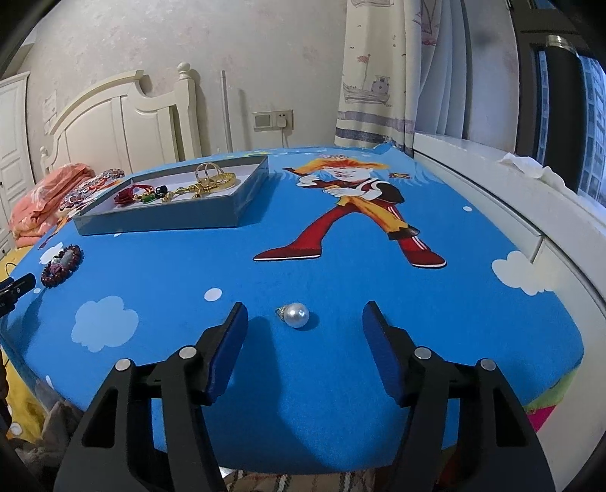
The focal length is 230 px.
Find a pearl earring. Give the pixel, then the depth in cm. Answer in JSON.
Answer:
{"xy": [296, 315], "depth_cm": 11.9}

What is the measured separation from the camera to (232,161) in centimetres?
34.2

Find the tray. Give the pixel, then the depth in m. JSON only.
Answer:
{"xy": [162, 221], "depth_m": 0.215}

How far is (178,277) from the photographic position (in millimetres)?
160

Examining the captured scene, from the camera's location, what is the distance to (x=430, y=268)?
0.518ft

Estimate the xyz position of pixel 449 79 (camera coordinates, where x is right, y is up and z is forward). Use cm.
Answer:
(34.2, 40.4, 35.9)

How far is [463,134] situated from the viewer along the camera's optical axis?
0.452 m

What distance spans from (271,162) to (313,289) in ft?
1.124

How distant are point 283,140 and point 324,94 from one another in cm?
27.8

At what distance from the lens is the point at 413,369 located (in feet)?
0.221

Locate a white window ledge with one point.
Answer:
(511, 196)

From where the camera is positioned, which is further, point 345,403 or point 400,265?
point 400,265

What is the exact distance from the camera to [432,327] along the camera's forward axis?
11.6 centimetres

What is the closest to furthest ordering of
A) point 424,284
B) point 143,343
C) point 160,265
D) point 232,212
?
point 143,343 < point 424,284 < point 160,265 < point 232,212

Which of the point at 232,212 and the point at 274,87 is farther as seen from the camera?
the point at 274,87

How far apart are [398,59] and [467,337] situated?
1.728 ft

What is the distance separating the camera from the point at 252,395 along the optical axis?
9.1 cm

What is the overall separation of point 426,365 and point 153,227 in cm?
26.9

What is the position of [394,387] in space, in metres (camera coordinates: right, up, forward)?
(0.031, -0.047, 0.066)

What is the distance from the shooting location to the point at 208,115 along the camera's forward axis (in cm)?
87.0
